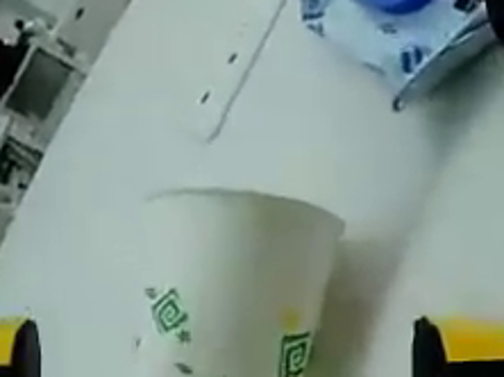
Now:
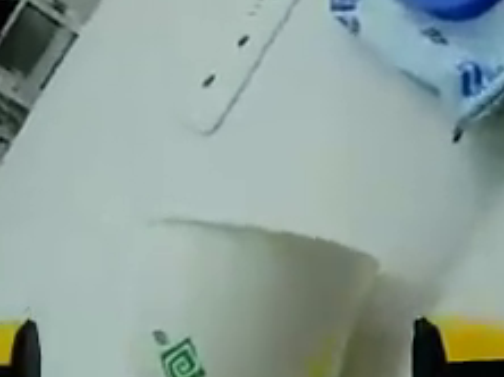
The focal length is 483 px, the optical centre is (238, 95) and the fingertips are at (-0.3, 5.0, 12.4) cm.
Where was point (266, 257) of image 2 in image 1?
[242, 214]
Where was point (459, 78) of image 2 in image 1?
[399, 58]
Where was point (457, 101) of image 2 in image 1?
[398, 78]
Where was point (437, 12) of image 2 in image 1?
[389, 8]
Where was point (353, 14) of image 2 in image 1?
[320, 20]
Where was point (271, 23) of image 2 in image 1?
[256, 39]
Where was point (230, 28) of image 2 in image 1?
[221, 48]
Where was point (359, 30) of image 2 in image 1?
[325, 33]
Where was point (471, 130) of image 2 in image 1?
[415, 101]
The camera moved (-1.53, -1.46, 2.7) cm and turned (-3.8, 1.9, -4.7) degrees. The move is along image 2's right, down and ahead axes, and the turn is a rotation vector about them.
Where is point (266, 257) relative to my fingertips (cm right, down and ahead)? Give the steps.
Match in image 1: (242, 214)
Lens distortion: small
Corrected for the turn = (242, 214) rotated by (3.8, -1.9, 4.7) degrees = (218, 180)
Disparity in y = 180 − 257 = -77 px
Pixels from centre = 180 − 95 = 85 px
Depth = (focal length × move down − pixels from centre × move ahead) ÷ disparity = (483 × (-1.46) − 85 × 2.7) ÷ (-77) = (-705.18 − 229.5) ÷ (-77) = -934.68 ÷ (-77) = 12.1 cm
Right of the camera = (x − centre x) × depth ÷ focal length = (266 − 238) × 12.1 ÷ 483 = 0.7 cm
Down from the camera = (y − centre y) × depth ÷ focal length = (257 − 95) × 12.1 ÷ 483 = 4.1 cm
Offset = (right, down, depth) − fingertips = (0.7, 4.1, 12.1) − (-0.3, 5.0, 12.4) = (1.0, -0.9, -0.3) cm
Is that point where the fingertips would close? yes
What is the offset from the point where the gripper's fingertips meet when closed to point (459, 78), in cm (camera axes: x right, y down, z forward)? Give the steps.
Match in image 1: (399, 58)
Lens distortion: too large to triangulate
Estimated depth ≈ 14.6 cm
Right of the camera ≈ 7.2 cm
Down from the camera ≈ -0.6 cm
Offset = (right, down, depth) − fingertips = (7.2, -0.6, 14.6) − (-0.3, 5.0, 12.4) = (7.5, -5.6, 2.2) cm
Is that point where the fingertips would close? no
